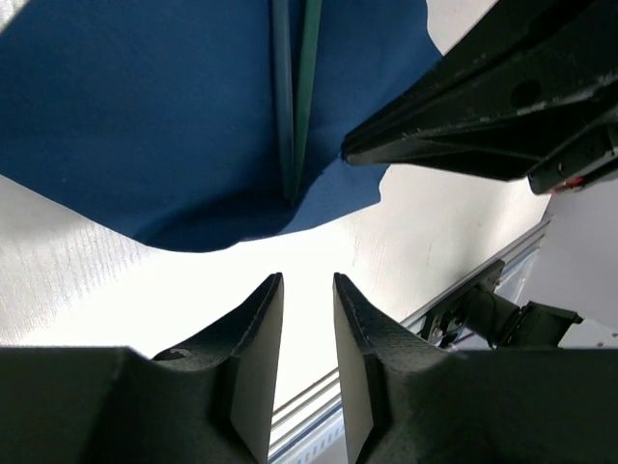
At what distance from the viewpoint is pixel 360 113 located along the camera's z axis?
0.755ft

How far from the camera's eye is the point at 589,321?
1.407 feet

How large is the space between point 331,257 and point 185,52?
0.170m

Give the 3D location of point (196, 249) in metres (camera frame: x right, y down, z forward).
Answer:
(-0.054, 0.006, 0.179)

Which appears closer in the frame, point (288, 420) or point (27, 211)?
point (27, 211)

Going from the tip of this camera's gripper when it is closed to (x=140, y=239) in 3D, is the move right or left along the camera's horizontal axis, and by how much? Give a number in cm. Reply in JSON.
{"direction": "left", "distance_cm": 7.5}

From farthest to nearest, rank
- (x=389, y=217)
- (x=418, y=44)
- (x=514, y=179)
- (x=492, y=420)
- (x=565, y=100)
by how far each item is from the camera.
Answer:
(x=389, y=217), (x=418, y=44), (x=514, y=179), (x=565, y=100), (x=492, y=420)

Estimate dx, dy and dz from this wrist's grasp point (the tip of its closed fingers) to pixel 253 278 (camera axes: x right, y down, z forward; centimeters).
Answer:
(-3.4, 0.8, 8.3)

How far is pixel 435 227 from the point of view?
380 millimetres

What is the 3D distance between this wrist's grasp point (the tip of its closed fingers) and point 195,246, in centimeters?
6.2

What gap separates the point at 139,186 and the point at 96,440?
0.146 m

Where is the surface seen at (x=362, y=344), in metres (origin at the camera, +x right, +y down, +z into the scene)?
(0.011, 0.022, 0.080)

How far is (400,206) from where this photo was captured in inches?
12.34

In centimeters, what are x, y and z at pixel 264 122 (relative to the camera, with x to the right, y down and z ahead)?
(-2.3, -5.7, 18.7)

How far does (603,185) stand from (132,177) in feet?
2.410

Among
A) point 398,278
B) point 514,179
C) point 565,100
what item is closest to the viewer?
point 565,100

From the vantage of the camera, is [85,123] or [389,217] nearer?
[85,123]

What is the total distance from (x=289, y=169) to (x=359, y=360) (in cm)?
14.8

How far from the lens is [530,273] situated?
29.95 inches

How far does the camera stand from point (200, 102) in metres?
0.161

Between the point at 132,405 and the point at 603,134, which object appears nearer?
the point at 132,405

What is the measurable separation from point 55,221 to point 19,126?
3.7 cm

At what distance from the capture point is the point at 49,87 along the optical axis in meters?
0.125

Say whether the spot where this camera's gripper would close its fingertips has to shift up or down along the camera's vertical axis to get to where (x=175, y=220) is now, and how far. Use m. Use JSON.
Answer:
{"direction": "up", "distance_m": 0.025}

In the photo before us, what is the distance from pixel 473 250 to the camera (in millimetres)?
491

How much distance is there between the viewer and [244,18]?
0.516 ft

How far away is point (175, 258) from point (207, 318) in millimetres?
50
